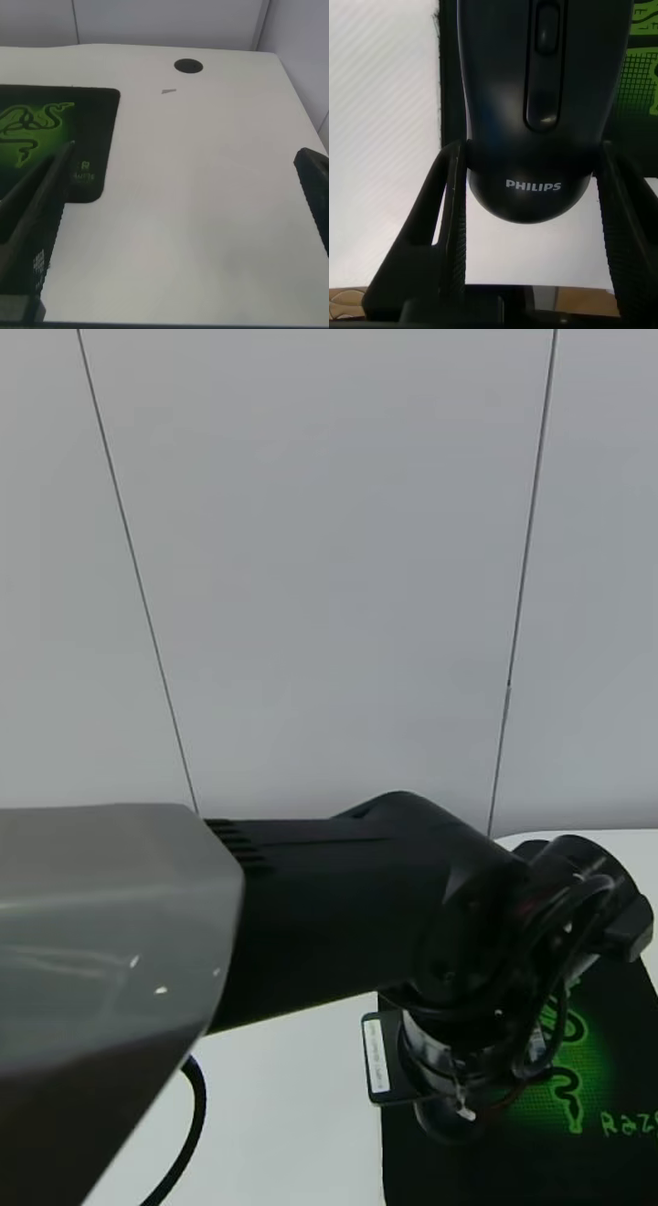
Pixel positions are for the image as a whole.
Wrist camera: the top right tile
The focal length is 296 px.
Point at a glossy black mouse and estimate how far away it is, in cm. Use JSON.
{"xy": [533, 82], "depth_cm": 9.5}
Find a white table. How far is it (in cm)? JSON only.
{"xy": [329, 137], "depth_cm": 21.0}
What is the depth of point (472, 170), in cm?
11.9
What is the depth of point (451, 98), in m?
0.207
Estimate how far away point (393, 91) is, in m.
0.201
